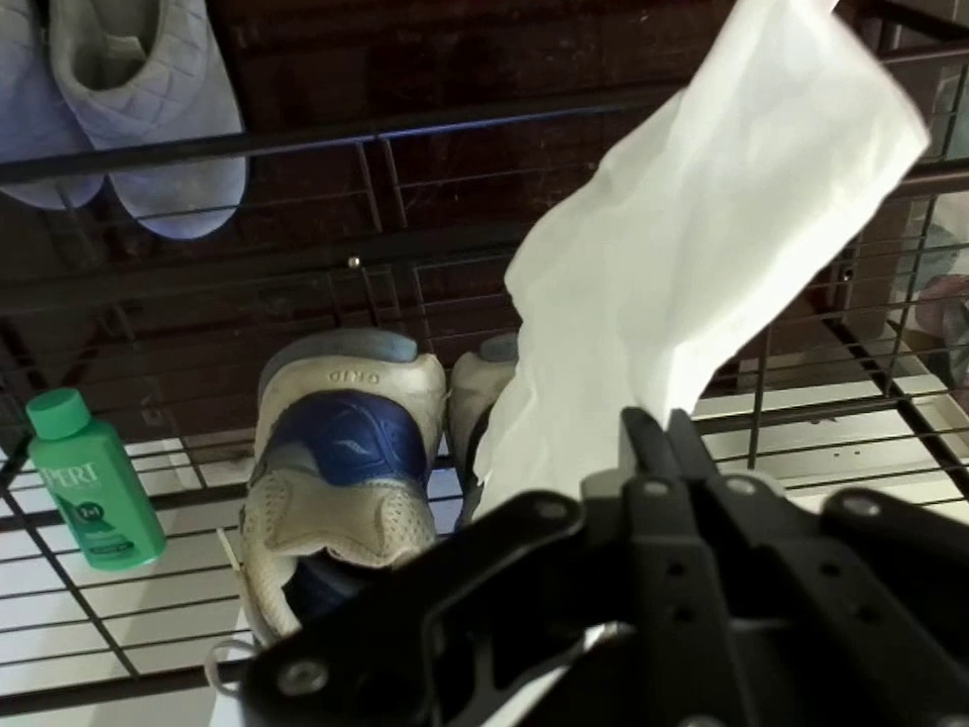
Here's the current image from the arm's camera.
For the white napkin at x=662, y=264 to get to the green bottle, it must be dragged across the image to the left.
In image terms, the vertical direction the white napkin at x=662, y=264 must move to reach the green bottle is down.
the green bottle is the destination; in depth from the camera, the white napkin at x=662, y=264 goes farther
